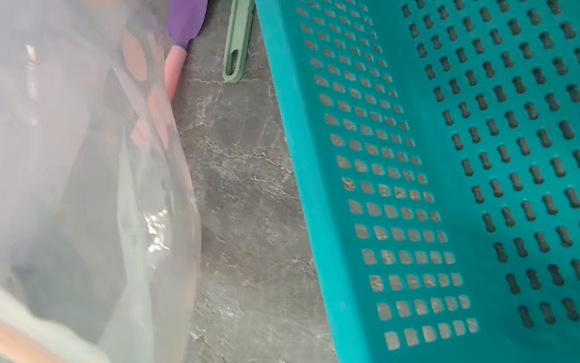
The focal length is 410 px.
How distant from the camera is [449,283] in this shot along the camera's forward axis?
0.718 feet

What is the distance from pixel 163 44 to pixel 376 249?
351mm

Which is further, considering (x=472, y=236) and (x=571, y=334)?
(x=472, y=236)

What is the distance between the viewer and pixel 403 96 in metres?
0.271

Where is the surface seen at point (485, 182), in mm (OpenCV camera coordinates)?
(101, 1, 247)

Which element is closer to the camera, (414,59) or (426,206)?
(426,206)

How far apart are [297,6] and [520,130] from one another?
13.1 cm

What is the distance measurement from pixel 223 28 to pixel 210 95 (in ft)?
0.205

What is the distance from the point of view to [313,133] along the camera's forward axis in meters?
0.187

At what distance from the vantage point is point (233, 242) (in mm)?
337

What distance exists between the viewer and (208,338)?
33.5 centimetres

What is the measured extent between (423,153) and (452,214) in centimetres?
3.6

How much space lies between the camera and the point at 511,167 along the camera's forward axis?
24.3 cm

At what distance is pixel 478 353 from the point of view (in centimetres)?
20.5

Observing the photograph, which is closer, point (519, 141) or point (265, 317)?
point (519, 141)

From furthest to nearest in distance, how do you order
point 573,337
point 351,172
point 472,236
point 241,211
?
1. point 241,211
2. point 472,236
3. point 573,337
4. point 351,172

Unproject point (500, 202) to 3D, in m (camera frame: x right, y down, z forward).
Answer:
(0.106, 0.011, 0.242)

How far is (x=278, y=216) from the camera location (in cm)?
31.8

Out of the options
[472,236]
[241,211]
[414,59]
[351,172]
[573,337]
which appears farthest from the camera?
[241,211]

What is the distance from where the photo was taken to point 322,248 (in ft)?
0.561

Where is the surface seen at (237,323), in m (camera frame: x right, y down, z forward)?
(-0.044, 0.105, 0.321)

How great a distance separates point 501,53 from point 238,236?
0.676ft

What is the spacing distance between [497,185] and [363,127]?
81 millimetres
